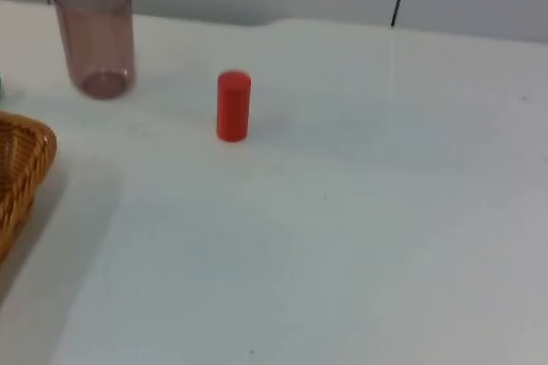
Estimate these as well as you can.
If the red cylinder at <234, 81> should be pushed away from the cup, do the fingers go on its left or right side in the camera image?
A) left
B) right
Answer: A)
If the red cylinder at <234, 81> were stacked directly on top of the cup, which way would the red cylinder at <234, 81> have to shift sideways in the image: right or left?
A) left
B) right
Answer: A)
